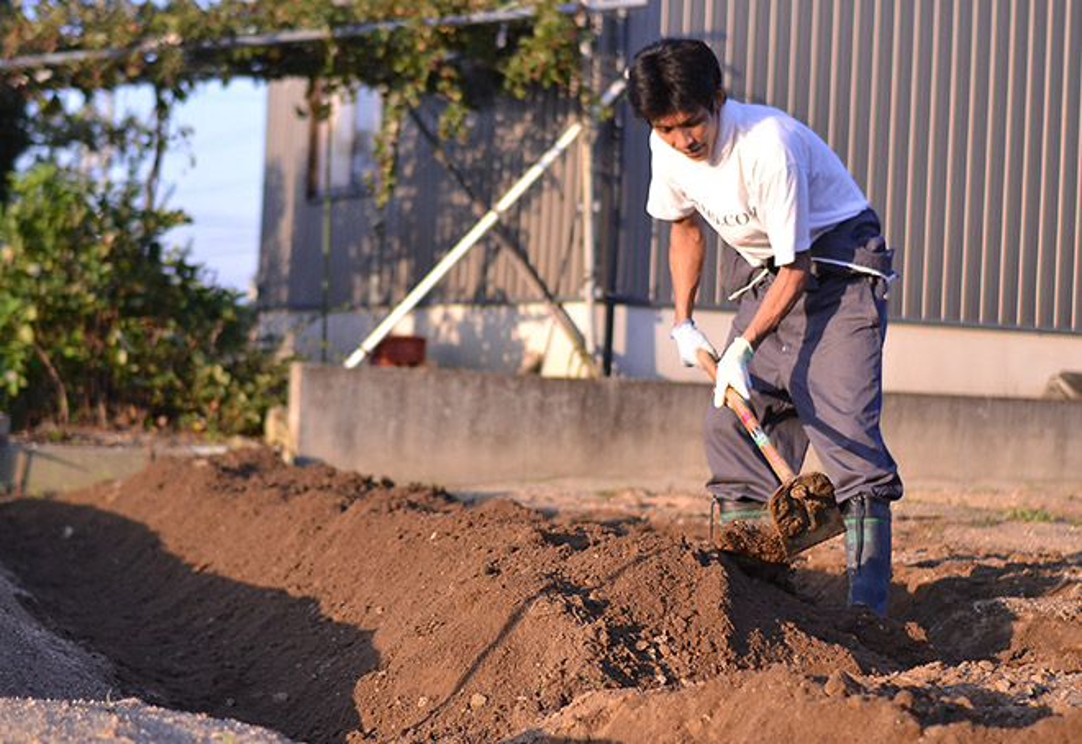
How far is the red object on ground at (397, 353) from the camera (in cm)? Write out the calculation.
Opposite edges: (369, 357), (426, 359)
Physical size ≈ 39.0 cm
Apparent size = √((426 − 369)² + (359 − 357)²) = 57 px
Focal length ≈ 1220 px
Depth = focal length × physical size ÷ apparent size = 1220 × 39.0 ÷ 57 = 834.7 cm
